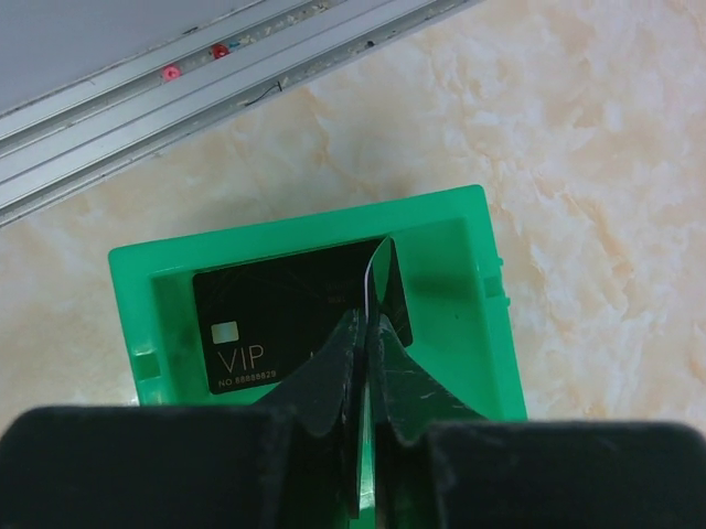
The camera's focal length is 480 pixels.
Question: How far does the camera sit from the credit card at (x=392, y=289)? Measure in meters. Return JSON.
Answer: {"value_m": 0.225}

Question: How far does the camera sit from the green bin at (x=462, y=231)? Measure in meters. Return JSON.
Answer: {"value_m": 0.161}

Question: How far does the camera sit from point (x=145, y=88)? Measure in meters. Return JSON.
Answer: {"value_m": 0.228}

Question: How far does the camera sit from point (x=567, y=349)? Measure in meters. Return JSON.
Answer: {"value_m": 0.255}

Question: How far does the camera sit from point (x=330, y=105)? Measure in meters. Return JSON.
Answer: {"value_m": 0.229}

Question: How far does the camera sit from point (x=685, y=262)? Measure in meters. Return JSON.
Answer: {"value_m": 0.273}

